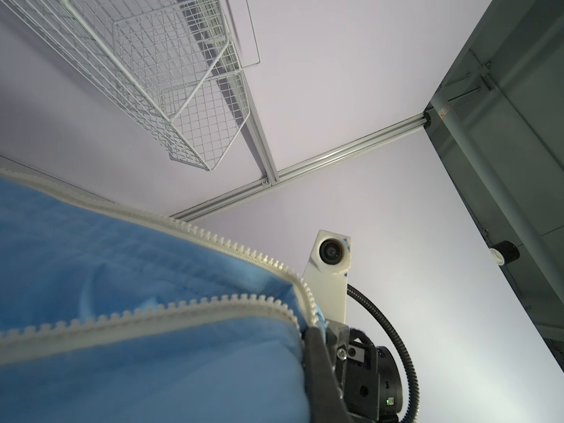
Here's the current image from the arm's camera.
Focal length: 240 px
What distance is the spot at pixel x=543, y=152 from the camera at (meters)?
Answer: 1.928 meters
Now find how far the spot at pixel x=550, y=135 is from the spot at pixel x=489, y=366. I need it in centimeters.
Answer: 228.4 centimeters
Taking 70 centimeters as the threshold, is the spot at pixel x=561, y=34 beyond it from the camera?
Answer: Yes
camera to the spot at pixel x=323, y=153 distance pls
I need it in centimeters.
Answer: 77.7 centimeters
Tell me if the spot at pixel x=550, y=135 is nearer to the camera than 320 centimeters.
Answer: Yes
